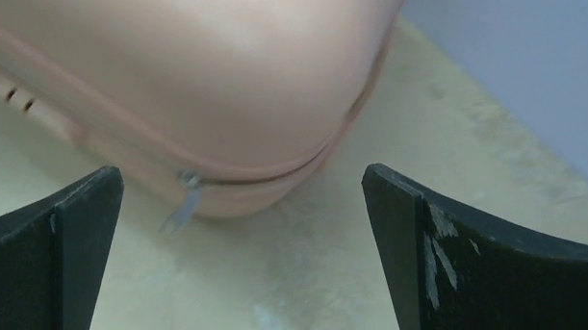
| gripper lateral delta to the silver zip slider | left by 3.8 cm |
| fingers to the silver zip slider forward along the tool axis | 7.1 cm |
